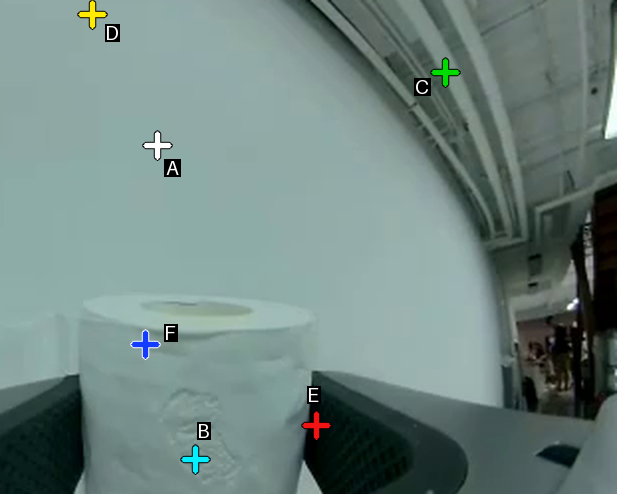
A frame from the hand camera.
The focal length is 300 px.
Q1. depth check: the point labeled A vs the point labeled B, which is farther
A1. the point labeled A

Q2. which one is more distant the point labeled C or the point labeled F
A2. the point labeled C

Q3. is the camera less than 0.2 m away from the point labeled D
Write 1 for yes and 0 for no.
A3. 0

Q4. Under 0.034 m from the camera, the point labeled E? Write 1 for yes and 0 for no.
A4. 0

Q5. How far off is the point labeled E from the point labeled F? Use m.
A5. 0.045 m

